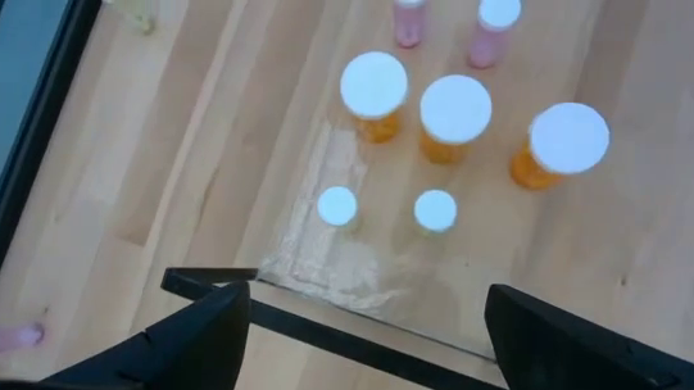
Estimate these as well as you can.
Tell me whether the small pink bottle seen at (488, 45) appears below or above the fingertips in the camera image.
above
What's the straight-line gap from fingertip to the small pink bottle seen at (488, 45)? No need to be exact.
27 cm
